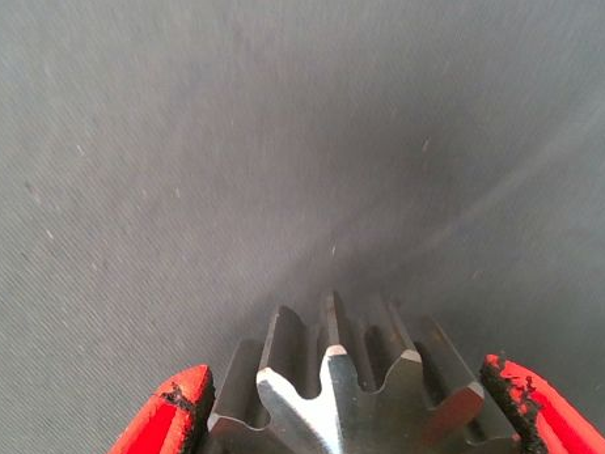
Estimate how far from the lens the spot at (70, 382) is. about 5.6 inches
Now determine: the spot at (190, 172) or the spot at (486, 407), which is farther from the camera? the spot at (190, 172)
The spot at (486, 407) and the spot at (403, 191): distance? about 2.5 inches
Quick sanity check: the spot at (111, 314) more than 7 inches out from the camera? no
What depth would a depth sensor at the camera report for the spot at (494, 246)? about 5.3 inches
